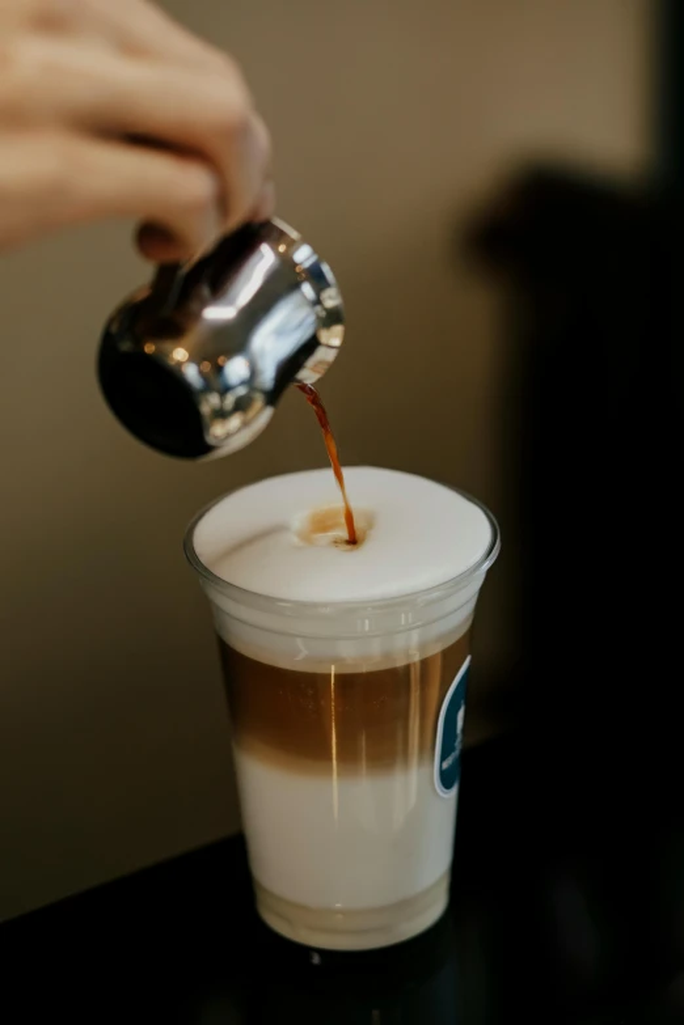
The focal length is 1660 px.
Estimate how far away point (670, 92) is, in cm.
65.4
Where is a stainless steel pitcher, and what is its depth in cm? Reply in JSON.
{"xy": [222, 343], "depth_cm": 43.2}
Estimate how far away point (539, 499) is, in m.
0.688
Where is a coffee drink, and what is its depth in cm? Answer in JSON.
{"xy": [347, 691], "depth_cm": 51.3}
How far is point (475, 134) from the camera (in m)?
0.620
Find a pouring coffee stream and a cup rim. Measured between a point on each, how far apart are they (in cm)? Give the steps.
Pouring coffee stream: pixel (332, 457), depth ~ 52.5 cm
Cup rim: pixel (341, 605), depth ~ 48.9 cm
Offset across the image ~ 4.5 cm
Depth offset = 52.5 - 48.9 = 3.6 cm
Total distance = sqrt(offset across the image**2 + depth offset**2) = sqrt(4.5**2 + 3.6**2) = 5.8 cm
